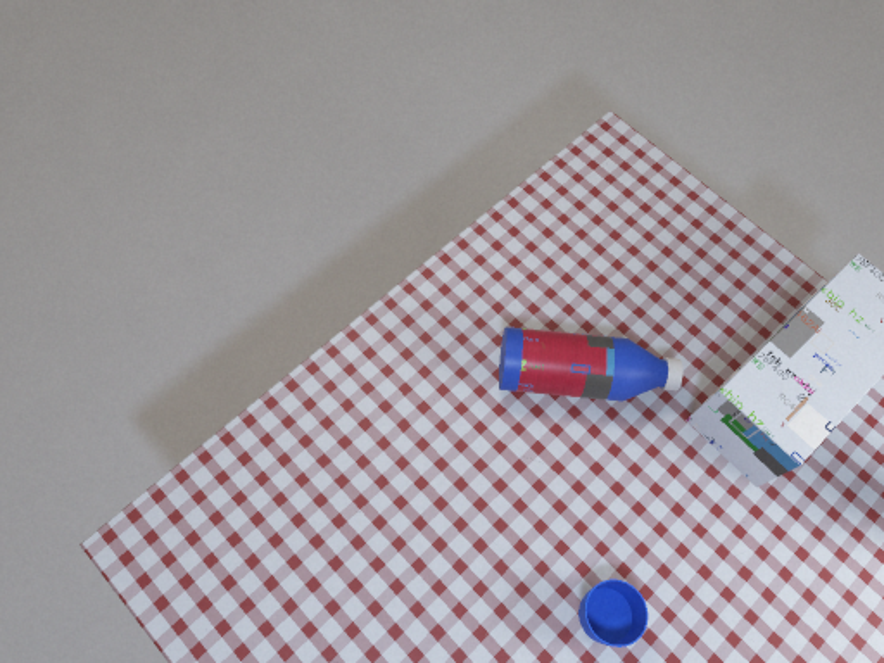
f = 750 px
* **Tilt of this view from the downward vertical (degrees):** 24
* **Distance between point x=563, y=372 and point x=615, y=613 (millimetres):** 210
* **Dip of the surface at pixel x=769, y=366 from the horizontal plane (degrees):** 0
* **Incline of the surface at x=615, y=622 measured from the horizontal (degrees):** 0
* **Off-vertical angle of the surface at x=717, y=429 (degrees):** 0
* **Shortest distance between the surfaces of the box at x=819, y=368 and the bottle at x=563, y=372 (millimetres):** 24
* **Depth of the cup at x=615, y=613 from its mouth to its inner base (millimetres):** 35
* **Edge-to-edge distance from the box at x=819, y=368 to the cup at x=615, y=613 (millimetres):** 159
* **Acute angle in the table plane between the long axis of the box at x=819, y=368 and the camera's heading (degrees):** 43
